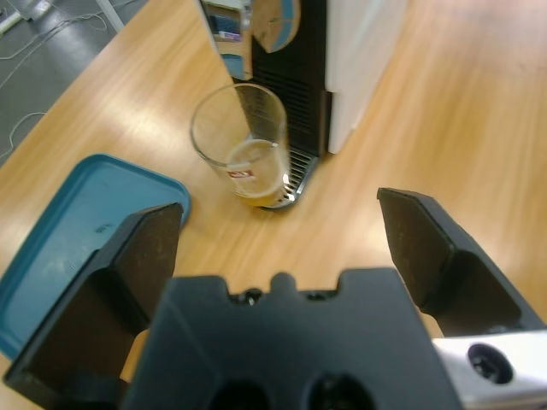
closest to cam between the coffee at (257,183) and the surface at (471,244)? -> surface at (471,244)
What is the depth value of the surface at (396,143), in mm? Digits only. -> 285
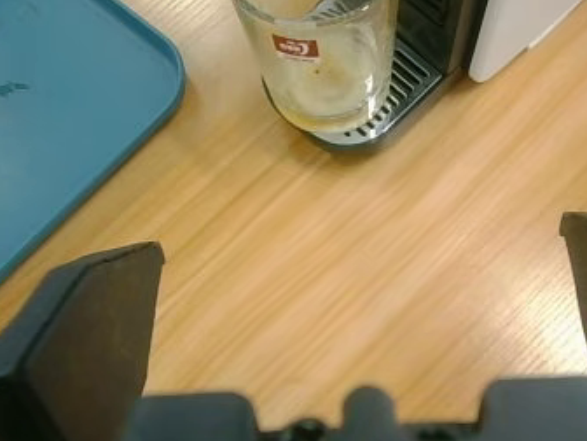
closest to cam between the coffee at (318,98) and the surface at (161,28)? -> coffee at (318,98)
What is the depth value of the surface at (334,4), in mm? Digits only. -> 300
